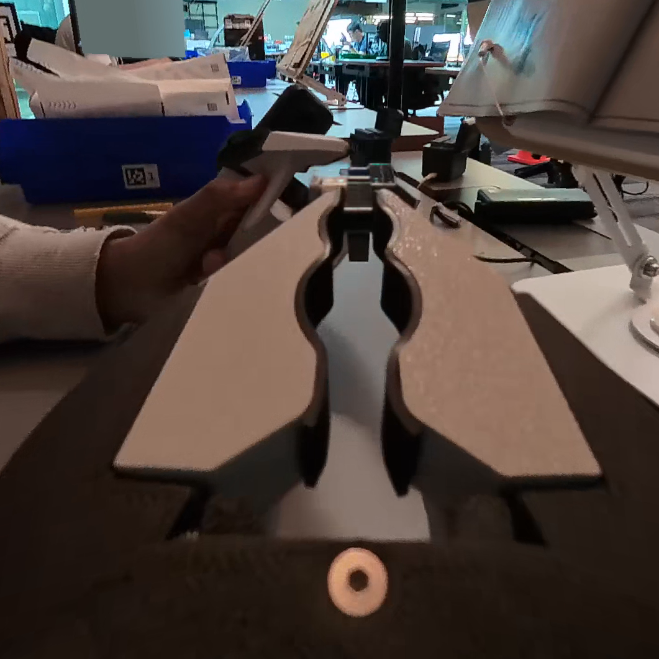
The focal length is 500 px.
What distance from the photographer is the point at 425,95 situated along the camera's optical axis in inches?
174.01

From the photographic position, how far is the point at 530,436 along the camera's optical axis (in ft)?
0.232

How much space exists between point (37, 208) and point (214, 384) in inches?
24.91

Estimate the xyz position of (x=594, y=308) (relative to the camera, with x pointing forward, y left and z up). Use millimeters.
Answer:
(360, -195, 18)

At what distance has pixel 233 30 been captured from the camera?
2550mm

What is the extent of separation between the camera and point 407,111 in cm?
425.8

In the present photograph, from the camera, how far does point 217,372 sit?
8.1cm

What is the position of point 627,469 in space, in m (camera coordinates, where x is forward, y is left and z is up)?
(0.067, -0.038, -0.017)

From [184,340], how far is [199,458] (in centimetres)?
2.3

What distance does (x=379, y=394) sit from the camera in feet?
0.948

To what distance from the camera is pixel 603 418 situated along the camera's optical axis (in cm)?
7.2

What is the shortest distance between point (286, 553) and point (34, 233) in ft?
1.084

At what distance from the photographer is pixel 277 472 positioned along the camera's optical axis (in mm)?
75

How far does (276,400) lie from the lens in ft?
0.252

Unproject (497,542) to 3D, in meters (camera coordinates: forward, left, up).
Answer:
(0.061, -0.019, -0.023)
